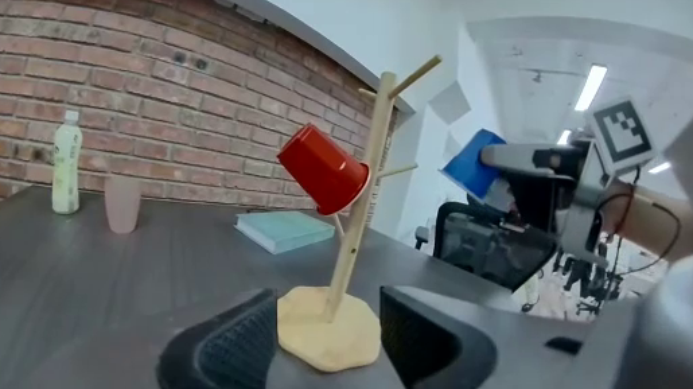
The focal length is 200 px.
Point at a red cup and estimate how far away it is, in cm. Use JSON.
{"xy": [334, 179], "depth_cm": 18.8}
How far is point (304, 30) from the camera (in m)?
0.614
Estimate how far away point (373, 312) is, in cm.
28.9
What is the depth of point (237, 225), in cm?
51.5
